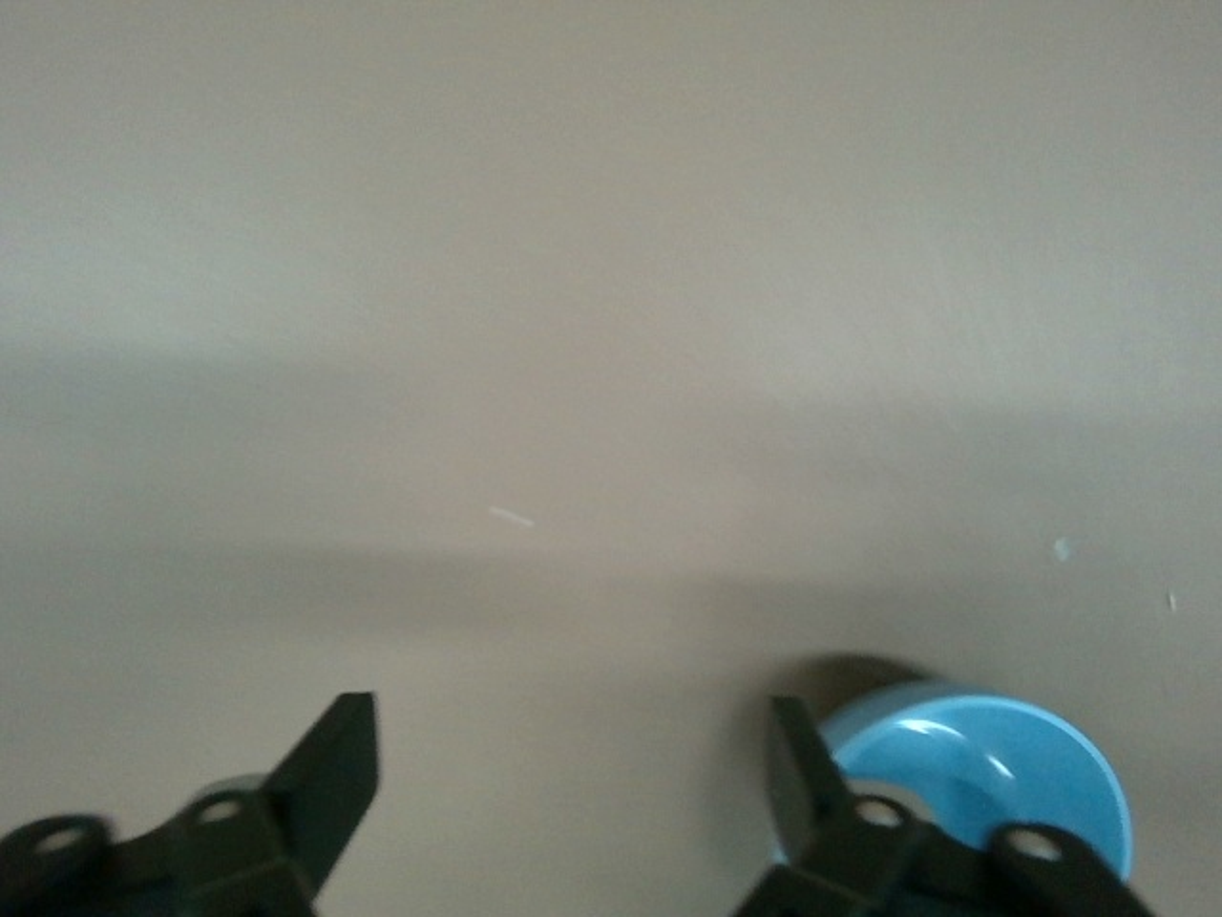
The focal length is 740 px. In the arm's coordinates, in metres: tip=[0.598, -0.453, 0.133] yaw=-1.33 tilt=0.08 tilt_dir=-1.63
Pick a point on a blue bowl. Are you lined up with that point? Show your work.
Blue bowl: pixel (990, 759)
Where the gripper would land: (566, 582)
Offset right in the image ≈ 0.171 m
Offset up in the image ≈ -0.075 m
Image right, in the arm's axes = (cos(yaw), sin(yaw)) = (cos(-1.33), sin(-1.33)) = (0.238, -0.971)
Image up, in the arm's axes = (-sin(yaw), cos(yaw)) = (0.971, 0.238)
Move = offset right · image right + offset up · image up = 0.171 · (0.238, -0.971) + (-0.075) · (0.971, 0.238) = (-0.032, -0.184) m
New position = tip + move = (0.598, -0.453) + (-0.032, -0.184) = (0.566, -0.637) m
Distance to move = √((-0.032)² + (-0.184)²) = 0.187 m
Lined up (within 0.02 m)? 0.187 ≥ 0.02, so no
